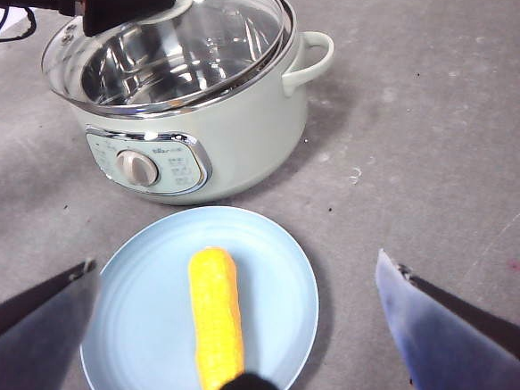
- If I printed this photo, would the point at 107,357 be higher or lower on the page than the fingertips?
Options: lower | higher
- lower
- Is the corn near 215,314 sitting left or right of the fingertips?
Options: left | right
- left
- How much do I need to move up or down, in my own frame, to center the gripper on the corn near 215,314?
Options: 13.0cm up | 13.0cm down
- 13.0cm down
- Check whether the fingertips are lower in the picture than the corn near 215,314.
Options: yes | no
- no
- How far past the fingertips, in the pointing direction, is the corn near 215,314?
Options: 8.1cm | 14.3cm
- 14.3cm
